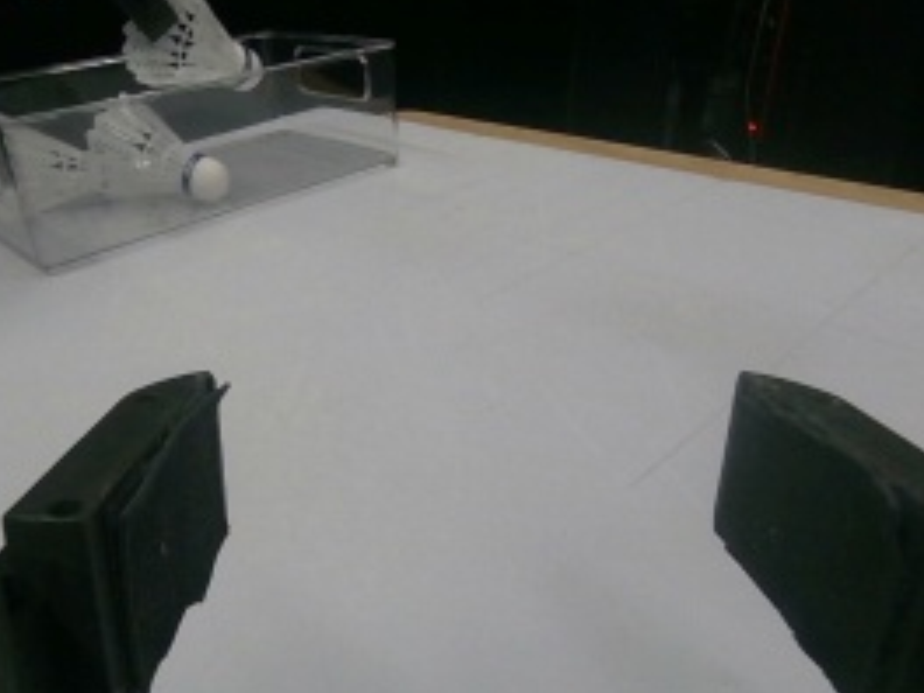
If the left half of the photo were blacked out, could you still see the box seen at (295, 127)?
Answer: no
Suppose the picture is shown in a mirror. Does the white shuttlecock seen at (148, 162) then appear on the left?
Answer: no
